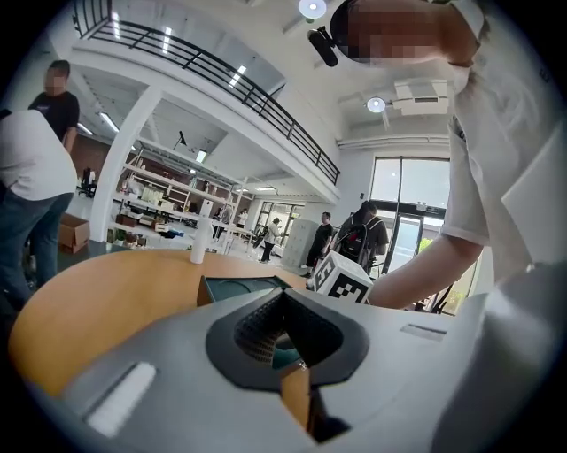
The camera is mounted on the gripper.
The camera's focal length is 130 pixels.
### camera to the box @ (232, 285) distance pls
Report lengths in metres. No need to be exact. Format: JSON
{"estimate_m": 0.3}

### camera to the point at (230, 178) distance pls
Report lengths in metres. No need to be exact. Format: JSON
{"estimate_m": 2.2}

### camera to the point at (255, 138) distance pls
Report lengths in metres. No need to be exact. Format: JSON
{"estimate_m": 2.2}

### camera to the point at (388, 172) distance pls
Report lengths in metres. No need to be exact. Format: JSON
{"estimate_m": 3.6}

